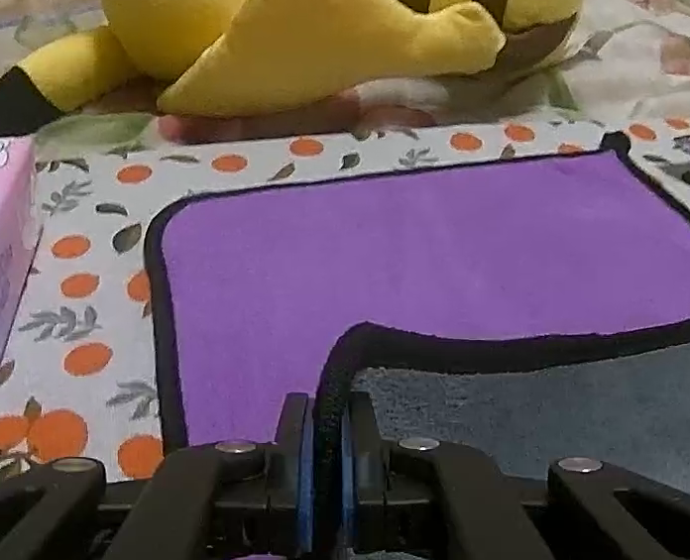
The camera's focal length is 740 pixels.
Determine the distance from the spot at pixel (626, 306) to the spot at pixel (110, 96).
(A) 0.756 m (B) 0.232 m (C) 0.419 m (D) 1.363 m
C
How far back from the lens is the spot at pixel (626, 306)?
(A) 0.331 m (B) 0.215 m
A
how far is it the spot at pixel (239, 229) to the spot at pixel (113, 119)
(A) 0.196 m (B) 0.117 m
A
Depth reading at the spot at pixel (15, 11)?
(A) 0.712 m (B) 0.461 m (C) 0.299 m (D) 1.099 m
A
